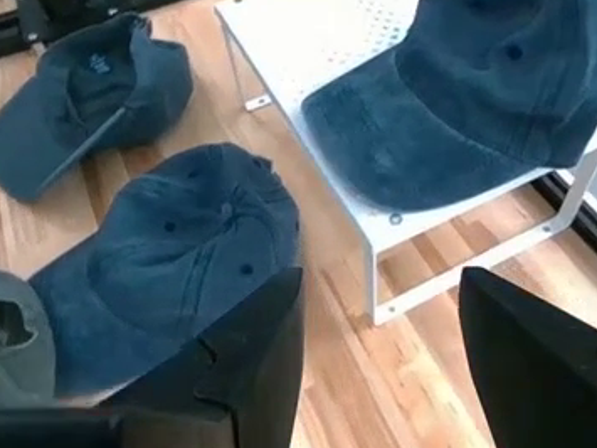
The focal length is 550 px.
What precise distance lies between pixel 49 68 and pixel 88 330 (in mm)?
355

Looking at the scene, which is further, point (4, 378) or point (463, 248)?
point (463, 248)

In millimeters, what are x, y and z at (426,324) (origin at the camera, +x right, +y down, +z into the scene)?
(109, 85, 461)

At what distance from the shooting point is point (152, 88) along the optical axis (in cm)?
56.6

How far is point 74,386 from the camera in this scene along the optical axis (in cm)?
45.8

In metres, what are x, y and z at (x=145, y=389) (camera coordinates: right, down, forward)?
(-0.017, 0.018, 0.063)

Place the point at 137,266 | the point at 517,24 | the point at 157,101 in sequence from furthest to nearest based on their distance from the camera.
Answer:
the point at 157,101
the point at 137,266
the point at 517,24

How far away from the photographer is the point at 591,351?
6.7 centimetres

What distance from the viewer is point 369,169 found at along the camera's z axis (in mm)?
356

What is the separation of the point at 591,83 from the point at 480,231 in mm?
221

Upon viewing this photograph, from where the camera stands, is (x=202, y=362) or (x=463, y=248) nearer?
(x=202, y=362)

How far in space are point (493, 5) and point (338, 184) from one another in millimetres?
163

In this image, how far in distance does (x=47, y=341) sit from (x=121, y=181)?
0.693 feet

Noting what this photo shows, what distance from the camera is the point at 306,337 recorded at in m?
0.467

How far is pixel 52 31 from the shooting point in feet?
2.379

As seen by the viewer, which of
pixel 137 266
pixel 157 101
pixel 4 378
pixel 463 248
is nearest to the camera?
pixel 4 378

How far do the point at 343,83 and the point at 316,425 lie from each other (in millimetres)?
260

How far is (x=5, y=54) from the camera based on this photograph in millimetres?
743

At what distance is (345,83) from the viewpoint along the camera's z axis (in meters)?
0.395

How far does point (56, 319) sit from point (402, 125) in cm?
32.2

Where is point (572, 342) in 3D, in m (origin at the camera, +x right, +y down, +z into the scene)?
(0.036, 0.016, 0.069)

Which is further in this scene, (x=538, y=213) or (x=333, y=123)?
(x=538, y=213)

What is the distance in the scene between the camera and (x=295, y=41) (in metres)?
0.485
